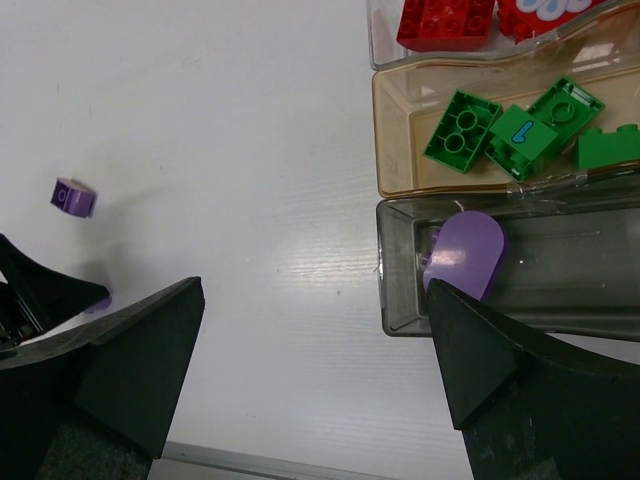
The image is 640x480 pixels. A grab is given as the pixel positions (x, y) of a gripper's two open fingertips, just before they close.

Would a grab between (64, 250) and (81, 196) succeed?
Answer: No

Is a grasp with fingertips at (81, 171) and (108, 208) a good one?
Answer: No

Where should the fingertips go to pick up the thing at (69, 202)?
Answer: [[71, 219], [84, 178]]

